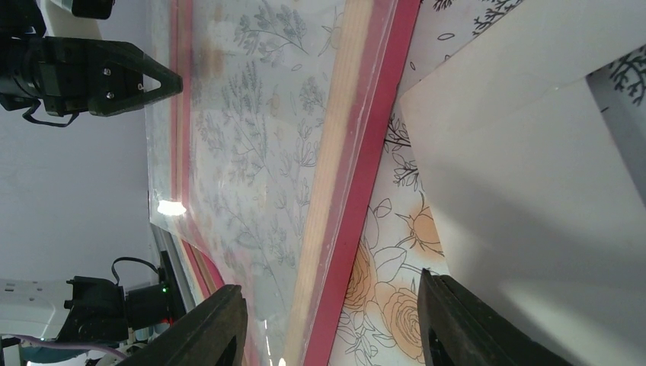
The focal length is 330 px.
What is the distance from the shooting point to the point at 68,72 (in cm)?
28.2

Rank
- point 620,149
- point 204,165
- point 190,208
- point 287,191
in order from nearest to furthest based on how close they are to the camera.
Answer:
point 620,149 < point 287,191 < point 204,165 < point 190,208

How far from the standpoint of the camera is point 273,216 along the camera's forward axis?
0.21 metres

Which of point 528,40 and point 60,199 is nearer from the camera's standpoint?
point 528,40

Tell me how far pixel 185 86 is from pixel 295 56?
0.840ft

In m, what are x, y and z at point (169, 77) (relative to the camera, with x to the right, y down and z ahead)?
(-0.144, -0.101, 0.301)

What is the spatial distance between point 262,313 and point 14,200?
2.205 ft

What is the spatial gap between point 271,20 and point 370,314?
0.563ft

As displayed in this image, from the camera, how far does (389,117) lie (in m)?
0.12

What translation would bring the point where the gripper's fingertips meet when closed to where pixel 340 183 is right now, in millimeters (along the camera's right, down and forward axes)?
(4, -35, 27)

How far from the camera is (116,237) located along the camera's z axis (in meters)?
0.76

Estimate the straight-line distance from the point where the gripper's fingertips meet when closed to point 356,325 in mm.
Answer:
64

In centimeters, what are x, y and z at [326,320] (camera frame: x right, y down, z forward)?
(0.1, 6.5, 15.7)

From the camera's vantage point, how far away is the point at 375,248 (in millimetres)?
135

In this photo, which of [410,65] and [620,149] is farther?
[410,65]

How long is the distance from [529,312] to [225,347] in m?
0.08

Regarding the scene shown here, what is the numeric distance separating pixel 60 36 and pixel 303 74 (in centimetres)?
24.4

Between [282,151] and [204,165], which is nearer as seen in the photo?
[282,151]

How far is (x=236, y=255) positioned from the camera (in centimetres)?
28.2

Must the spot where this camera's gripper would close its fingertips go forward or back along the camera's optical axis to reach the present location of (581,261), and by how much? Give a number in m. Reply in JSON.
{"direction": "back", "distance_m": 0.020}

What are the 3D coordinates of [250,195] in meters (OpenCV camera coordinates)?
(-0.055, 0.007, 0.245)

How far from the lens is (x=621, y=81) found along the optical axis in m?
0.07

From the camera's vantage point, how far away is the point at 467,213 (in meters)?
0.10

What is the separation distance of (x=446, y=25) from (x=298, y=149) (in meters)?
0.10

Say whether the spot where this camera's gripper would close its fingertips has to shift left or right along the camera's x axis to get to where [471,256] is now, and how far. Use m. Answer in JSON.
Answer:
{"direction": "right", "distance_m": 0.043}

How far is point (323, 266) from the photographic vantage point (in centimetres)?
13.9

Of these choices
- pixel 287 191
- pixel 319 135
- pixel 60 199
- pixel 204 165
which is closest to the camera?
pixel 319 135
